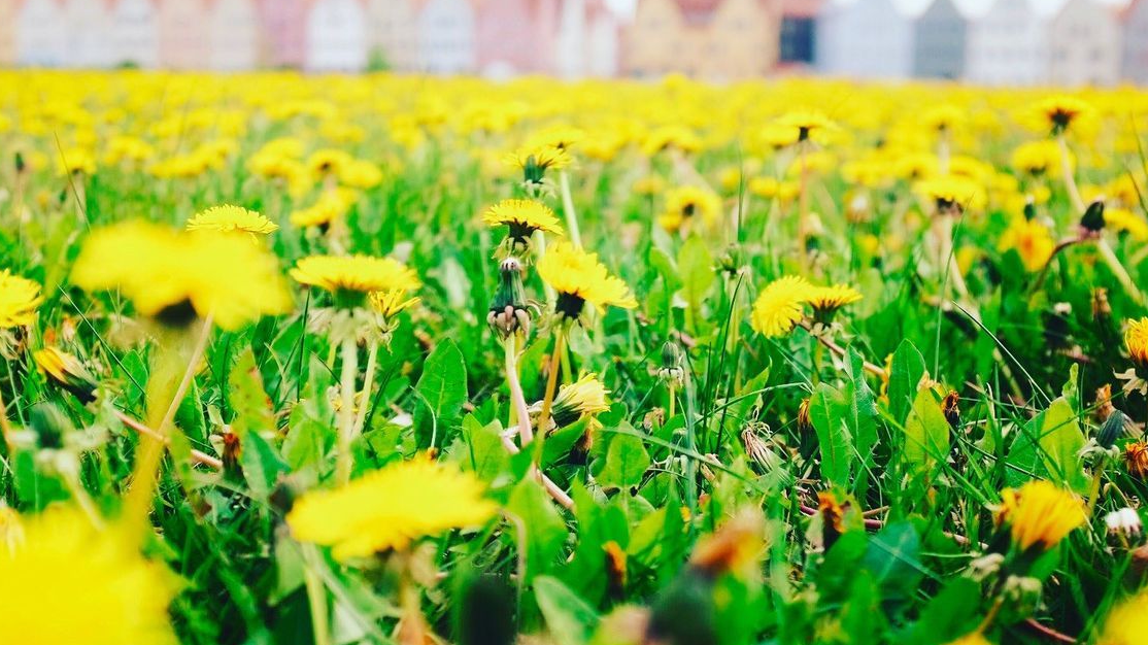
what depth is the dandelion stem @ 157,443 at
Around 25.3 cm.
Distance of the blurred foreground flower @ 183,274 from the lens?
Looks like 25.2 cm.
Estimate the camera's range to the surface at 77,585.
About 24.7 cm from the camera.
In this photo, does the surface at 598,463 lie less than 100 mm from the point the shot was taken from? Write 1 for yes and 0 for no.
0
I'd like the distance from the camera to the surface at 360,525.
It's about 24.9 cm away.
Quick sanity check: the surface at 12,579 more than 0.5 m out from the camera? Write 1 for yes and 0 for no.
0
